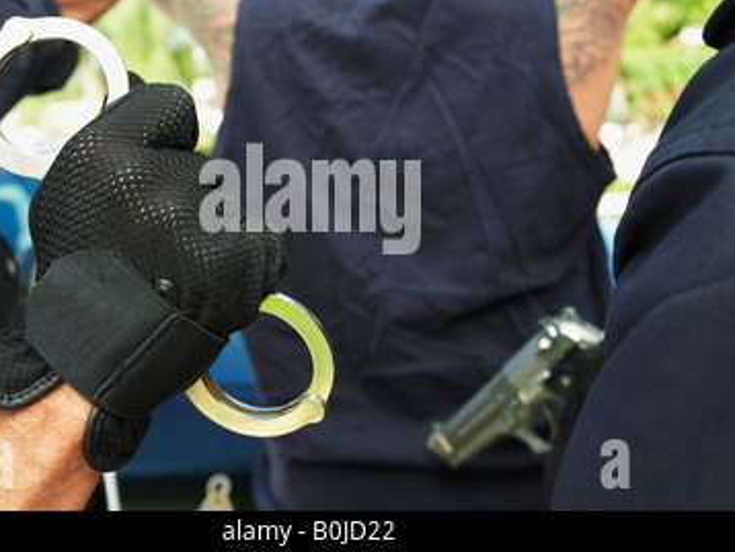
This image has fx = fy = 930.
What distance is the black pistol near [518, 392] from the camera at?
The black pistol near [518, 392] is at a depth of 780 millimetres.
What's the camera depth reading for the black leather glove near [126, 278]?
The camera is separated from the black leather glove near [126, 278] by 466 millimetres.
Does point [522, 224] lie beyond 400 millimetres of the camera?
Yes
Quick one: depth of the silver handcuff near [42, 165]?
From the viewpoint of this photo, the silver handcuff near [42, 165] is 468 millimetres away.
In this picture, how far from the camera is point [341, 226]?
Looking through the camera, point [341, 226] is about 792 millimetres away.
Looking at this photo, what's the depth of point [452, 448]?
Measured from the camera, point [452, 448] is 793 millimetres away.
What is the distance between the silver handcuff near [42, 165] and the black leather glove near [126, 278], measured point to point?
Measured point to point, the silver handcuff near [42, 165] and the black leather glove near [126, 278] are 71 millimetres apart.
please estimate depth for point [703, 261]
Seen from the camera, point [703, 261] lies at a depth of 397 millimetres.
